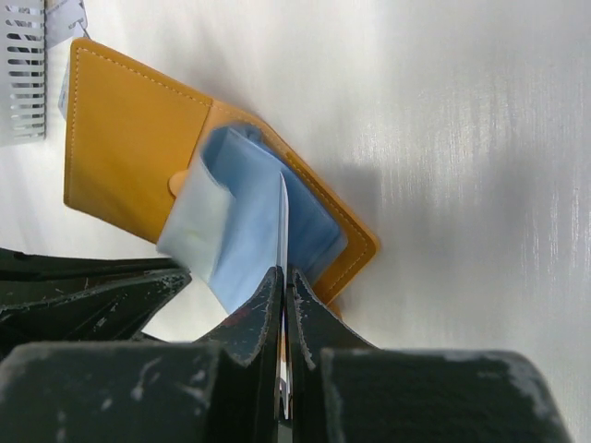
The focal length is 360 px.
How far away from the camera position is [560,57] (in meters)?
0.096

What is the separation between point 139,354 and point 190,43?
0.613 feet

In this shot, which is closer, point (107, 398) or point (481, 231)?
point (107, 398)

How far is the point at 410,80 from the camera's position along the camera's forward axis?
4.76 inches

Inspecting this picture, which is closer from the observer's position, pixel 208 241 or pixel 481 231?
pixel 481 231

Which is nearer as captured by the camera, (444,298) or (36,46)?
(444,298)

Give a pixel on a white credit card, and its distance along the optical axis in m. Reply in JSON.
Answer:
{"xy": [282, 221], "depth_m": 0.150}

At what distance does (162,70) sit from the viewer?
0.202 m

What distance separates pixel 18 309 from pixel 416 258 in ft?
0.551

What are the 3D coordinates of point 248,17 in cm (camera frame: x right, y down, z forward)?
(-2.0, -9.0, 15.6)

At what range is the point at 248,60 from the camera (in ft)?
0.532

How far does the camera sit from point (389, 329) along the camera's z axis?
151 millimetres

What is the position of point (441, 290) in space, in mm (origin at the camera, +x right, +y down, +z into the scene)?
(54, 24, 133)

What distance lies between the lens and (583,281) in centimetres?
10.4

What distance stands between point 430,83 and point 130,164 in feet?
0.457

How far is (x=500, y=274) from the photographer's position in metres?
0.118

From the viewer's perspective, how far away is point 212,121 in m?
0.162

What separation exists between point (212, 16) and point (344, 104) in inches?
3.31
